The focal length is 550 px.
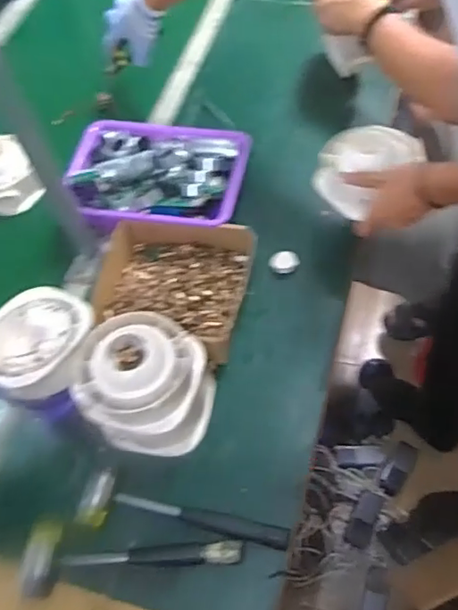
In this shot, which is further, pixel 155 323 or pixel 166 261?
pixel 166 261

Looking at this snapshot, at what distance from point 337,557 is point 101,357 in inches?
36.69

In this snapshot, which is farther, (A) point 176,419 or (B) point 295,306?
(B) point 295,306

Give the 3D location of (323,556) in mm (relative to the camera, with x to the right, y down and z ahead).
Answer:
(217, 576, 1217)

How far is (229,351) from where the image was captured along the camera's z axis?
0.80 metres

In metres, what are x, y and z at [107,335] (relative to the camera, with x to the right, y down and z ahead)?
(-0.142, 0.038, 0.672)

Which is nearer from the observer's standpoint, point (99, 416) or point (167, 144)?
point (99, 416)

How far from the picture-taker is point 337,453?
1.40m

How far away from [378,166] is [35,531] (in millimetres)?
637

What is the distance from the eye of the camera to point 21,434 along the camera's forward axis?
0.73m

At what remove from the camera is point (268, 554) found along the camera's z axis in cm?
64.2

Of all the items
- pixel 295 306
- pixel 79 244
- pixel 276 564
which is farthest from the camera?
pixel 79 244

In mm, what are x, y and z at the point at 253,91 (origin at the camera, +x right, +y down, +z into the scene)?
(52, -408, 1091)

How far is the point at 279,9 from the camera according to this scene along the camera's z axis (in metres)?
1.20

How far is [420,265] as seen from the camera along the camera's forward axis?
1.14 metres

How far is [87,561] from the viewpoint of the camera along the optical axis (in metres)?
0.65

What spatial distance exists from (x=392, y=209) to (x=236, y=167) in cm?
27.3

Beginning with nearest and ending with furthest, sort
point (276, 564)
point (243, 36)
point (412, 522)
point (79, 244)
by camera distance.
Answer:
point (276, 564) → point (79, 244) → point (243, 36) → point (412, 522)

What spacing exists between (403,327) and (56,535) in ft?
3.46

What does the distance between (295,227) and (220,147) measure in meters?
0.18

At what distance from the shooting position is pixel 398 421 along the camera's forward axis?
1408mm

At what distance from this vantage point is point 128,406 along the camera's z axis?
632 millimetres

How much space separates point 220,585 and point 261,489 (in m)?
0.12
